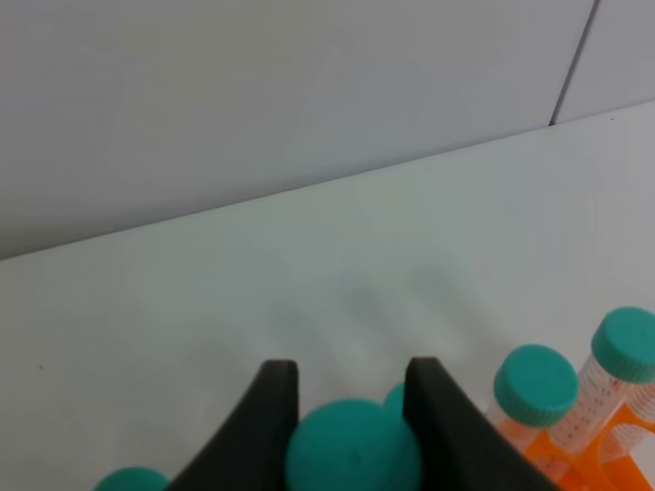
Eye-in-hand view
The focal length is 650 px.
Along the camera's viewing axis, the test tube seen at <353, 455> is 9.7 cm out.
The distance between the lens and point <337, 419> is 10.1 cm.
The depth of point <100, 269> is 34.6 cm.
